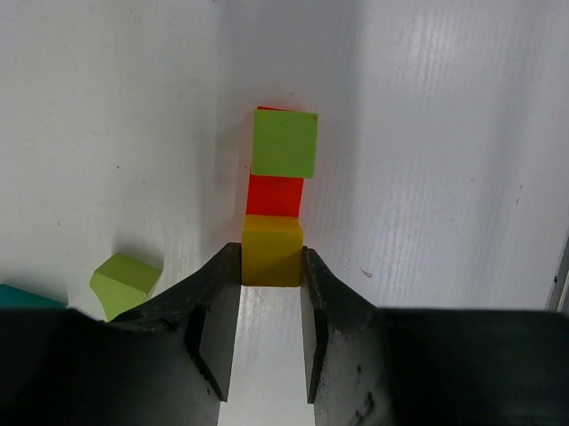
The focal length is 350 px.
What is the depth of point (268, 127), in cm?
12.9
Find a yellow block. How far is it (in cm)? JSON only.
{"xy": [271, 244], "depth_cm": 14.1}
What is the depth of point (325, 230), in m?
0.179
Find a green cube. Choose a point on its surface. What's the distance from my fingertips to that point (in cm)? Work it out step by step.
Where the fingertips would meet: at (270, 255), depth ≈ 14.9 cm
Green cube: at (285, 135), depth ≈ 13.0 cm
Ahead = object depth - fingertip depth = 13.0 - 14.9 = -1.9 cm
Right of the fingertips ≈ 0.7 cm
Down from the fingertips ≈ -4.7 cm
Total distance = √(ahead² + right² + down²) = √((-1.9)² + 0.7² + (-4.7)²) = 5.1 cm
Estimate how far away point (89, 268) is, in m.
0.176
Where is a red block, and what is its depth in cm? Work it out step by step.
Position in the image: (276, 195)
Opposite edges: (248, 194), (300, 197)
Size in pixels = √((300 - 248)² + (197 - 194)²) = 52 px
Actual size ≈ 2.4 cm
Distance = focal length × actual size / size in pixels = 350 × 2.4 / 52 = 16.2 cm
